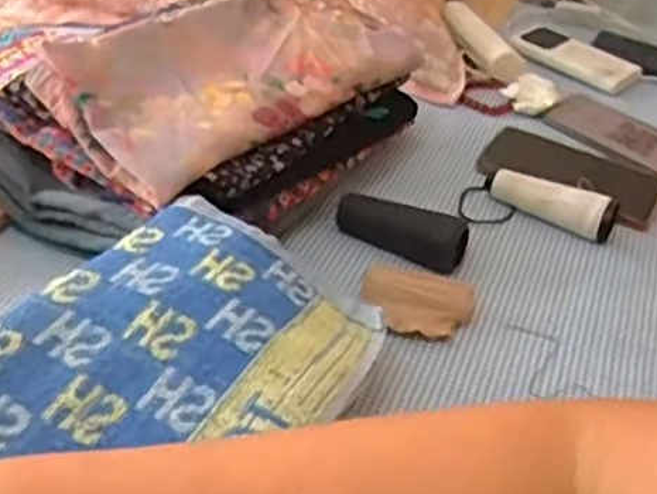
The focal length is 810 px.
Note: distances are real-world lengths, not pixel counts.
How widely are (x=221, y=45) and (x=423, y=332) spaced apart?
0.285 metres

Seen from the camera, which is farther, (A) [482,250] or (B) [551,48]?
(B) [551,48]

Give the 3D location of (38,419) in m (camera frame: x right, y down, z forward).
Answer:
(-0.139, 0.083, 0.405)

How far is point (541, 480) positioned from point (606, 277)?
16.23 inches

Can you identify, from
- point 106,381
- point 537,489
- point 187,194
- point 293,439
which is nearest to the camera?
point 537,489

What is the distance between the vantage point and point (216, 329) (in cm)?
45.4

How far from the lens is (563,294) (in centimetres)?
62.6

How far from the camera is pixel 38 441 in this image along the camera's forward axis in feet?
1.302

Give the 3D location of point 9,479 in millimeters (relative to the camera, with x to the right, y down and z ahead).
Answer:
(-108, 78, 287)

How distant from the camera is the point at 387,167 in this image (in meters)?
0.738

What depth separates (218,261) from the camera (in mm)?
492

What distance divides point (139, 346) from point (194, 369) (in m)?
0.032

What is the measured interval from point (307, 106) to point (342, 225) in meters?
0.103

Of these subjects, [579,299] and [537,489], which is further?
[579,299]

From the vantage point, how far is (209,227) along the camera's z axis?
524mm

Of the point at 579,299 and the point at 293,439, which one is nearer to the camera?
the point at 293,439

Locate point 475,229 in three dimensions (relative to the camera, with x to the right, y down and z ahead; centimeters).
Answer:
(12.5, -1.6, 68.1)

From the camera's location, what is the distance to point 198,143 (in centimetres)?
56.4

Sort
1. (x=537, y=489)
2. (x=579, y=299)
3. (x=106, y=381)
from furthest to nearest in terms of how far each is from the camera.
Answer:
(x=579, y=299) → (x=106, y=381) → (x=537, y=489)

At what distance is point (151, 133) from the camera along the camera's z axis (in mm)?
571

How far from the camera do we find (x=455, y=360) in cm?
56.1

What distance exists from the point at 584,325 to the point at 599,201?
126 mm

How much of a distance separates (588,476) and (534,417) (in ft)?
0.096
